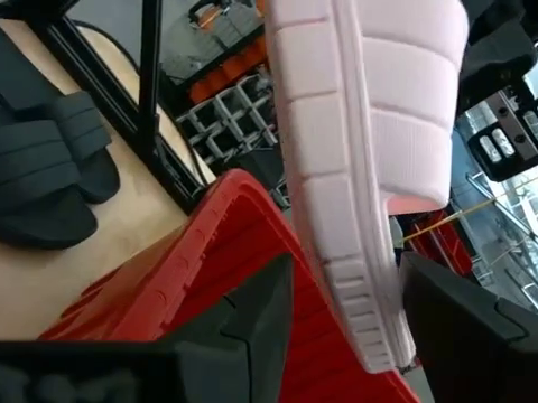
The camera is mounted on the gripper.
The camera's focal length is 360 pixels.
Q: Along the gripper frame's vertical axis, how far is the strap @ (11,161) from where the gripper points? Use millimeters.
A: down by 23
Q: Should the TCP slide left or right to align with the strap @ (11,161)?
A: left
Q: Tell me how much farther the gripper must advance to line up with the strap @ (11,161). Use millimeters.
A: 218
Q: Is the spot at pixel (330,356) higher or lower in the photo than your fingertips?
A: lower
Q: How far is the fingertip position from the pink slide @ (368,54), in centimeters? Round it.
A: 6
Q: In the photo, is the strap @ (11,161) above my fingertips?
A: yes
